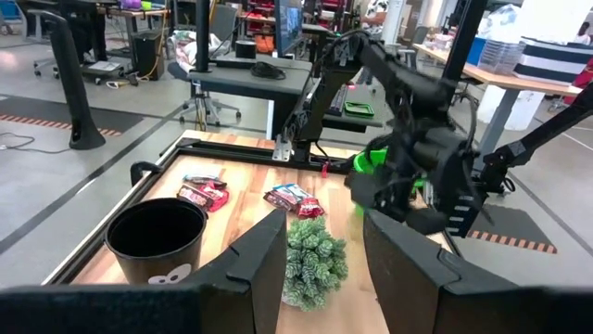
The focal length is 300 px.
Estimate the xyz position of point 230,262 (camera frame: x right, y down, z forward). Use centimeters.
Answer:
(-1.5, 2.1, 6.7)

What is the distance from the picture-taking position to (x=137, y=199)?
2.259 feet

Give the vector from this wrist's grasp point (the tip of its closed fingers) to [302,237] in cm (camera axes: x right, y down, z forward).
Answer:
(-0.5, 8.6, 35.4)

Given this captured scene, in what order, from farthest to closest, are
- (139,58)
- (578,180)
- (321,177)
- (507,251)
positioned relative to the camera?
(139,58) → (578,180) → (507,251) → (321,177)

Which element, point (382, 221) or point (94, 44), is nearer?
point (382, 221)

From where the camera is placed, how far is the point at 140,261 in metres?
0.412

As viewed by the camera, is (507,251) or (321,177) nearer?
(321,177)

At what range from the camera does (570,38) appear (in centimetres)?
209.8

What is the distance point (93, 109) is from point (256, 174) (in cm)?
318.0

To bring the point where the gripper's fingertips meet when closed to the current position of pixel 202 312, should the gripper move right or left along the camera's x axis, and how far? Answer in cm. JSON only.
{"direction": "left", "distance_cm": 2.2}

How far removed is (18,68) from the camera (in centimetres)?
395.0

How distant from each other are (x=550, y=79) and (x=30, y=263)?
340.1 cm

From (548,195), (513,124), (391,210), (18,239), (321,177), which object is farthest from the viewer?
(513,124)

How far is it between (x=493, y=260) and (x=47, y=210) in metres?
2.862

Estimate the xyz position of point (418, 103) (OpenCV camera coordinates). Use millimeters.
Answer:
(172, -96, 432)

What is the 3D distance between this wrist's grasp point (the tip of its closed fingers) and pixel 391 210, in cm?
38.6

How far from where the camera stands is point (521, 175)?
3.151m

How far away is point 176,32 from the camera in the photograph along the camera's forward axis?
298.8 centimetres

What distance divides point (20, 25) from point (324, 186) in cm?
616.8

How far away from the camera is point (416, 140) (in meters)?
0.431

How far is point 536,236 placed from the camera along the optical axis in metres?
2.258

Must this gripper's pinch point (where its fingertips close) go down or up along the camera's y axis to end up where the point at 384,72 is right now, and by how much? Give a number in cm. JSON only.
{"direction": "up", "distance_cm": 18.1}

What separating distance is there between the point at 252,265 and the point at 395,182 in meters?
0.422

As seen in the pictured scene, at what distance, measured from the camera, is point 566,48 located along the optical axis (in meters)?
2.015

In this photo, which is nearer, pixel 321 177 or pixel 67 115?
pixel 321 177

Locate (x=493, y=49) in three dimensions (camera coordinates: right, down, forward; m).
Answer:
(1.477, -0.914, 2.261)

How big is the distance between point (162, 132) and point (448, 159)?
2.983 m
